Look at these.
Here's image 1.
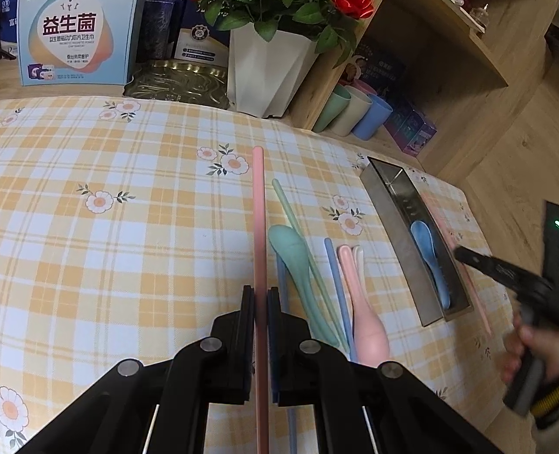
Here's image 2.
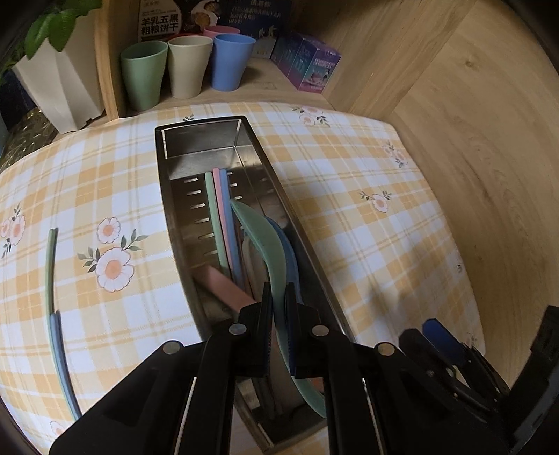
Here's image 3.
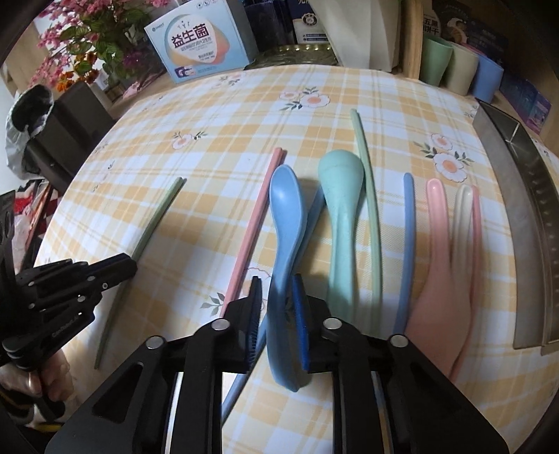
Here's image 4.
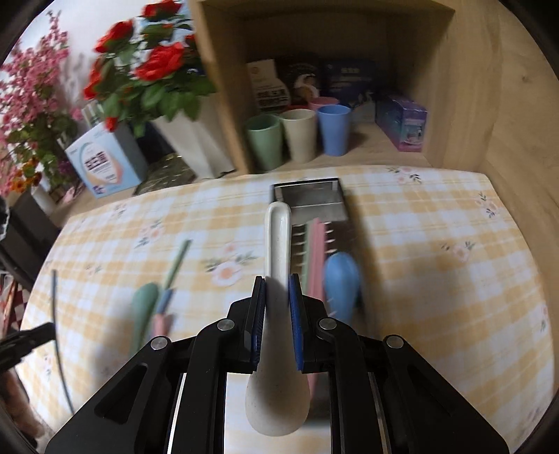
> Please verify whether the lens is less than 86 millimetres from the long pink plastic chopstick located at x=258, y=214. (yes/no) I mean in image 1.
No
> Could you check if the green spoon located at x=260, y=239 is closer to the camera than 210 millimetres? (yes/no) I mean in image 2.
Yes
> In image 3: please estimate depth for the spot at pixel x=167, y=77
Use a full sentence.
The distance from the camera to the spot at pixel x=167, y=77 is 595 millimetres.
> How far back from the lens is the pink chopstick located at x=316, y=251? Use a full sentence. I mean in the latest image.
The pink chopstick located at x=316, y=251 is at a depth of 252 millimetres.
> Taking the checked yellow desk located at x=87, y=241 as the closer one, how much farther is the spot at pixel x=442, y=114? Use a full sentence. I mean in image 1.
From the viewpoint, the spot at pixel x=442, y=114 is farther than the checked yellow desk located at x=87, y=241 by approximately 402 millimetres.
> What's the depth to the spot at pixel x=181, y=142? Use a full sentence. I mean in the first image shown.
Relative to the camera, the spot at pixel x=181, y=142 sits at a depth of 327 millimetres.
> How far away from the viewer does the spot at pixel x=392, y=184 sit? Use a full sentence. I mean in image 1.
The spot at pixel x=392, y=184 appears at a camera distance of 474 millimetres.
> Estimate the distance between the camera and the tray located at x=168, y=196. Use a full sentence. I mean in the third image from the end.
Along the camera's viewing axis, the tray located at x=168, y=196 is 141 millimetres out.
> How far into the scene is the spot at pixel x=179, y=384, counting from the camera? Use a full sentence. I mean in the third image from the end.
The depth of the spot at pixel x=179, y=384 is 54 millimetres.
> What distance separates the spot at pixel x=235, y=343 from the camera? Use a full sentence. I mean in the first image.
The camera depth at the spot at pixel x=235, y=343 is 81 millimetres.
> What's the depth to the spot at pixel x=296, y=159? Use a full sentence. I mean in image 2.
The spot at pixel x=296, y=159 is at a depth of 255 millimetres.
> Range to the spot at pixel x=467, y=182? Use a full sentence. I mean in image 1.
Along the camera's viewing axis, the spot at pixel x=467, y=182 is 648 millimetres out.
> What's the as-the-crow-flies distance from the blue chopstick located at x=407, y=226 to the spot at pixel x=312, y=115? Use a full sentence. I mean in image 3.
The blue chopstick located at x=407, y=226 and the spot at pixel x=312, y=115 are 158 millimetres apart.
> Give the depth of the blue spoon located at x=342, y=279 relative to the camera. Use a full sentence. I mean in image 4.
The depth of the blue spoon located at x=342, y=279 is 205 millimetres.
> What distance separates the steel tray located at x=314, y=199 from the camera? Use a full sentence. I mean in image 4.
The steel tray located at x=314, y=199 is at a depth of 309 millimetres.
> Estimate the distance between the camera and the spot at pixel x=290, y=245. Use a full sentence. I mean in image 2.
Measured from the camera, the spot at pixel x=290, y=245 is 158 millimetres away.
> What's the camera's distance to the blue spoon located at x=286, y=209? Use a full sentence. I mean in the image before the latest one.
In camera coordinates, the blue spoon located at x=286, y=209 has a depth of 140 millimetres.
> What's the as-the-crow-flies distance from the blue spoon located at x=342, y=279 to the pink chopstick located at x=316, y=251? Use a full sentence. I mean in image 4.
Taking depth into account, the blue spoon located at x=342, y=279 and the pink chopstick located at x=316, y=251 are 56 millimetres apart.
